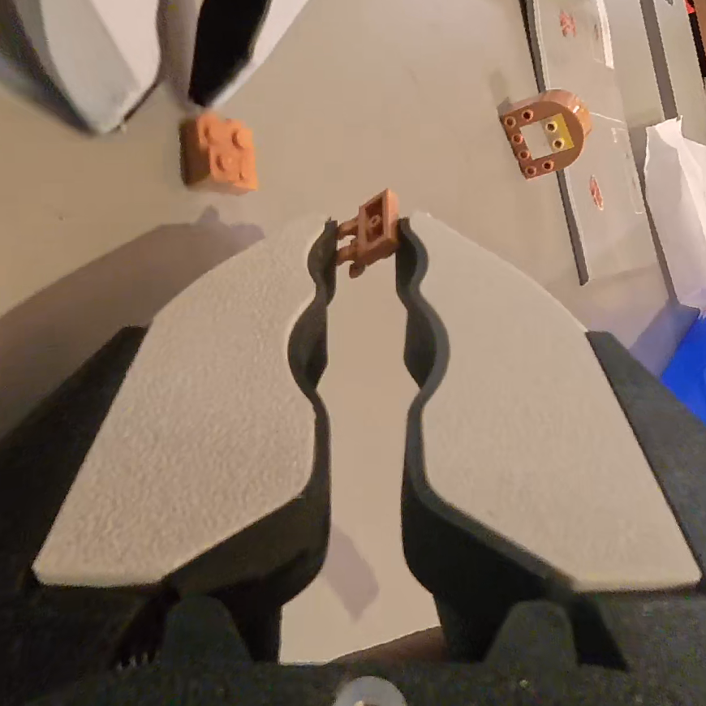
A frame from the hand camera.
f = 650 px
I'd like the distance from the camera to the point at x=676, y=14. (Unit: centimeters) 58.1 cm
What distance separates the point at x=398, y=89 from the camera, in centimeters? 21.8 cm
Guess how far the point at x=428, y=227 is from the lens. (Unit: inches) 4.6 in
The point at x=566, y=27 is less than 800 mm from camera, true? Yes
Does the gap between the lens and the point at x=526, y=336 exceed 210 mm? No
